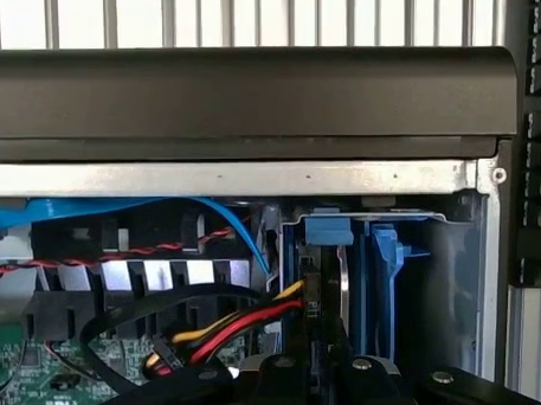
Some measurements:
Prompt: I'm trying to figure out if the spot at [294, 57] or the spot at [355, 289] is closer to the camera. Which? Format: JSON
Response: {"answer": "spot at [294, 57]"}

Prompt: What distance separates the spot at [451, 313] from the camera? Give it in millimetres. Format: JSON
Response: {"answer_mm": 192}

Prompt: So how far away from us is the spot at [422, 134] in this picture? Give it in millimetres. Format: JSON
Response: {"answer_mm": 146}

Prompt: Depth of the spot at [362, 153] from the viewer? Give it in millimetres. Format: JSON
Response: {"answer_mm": 148}

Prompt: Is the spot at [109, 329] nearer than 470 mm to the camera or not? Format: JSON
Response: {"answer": true}

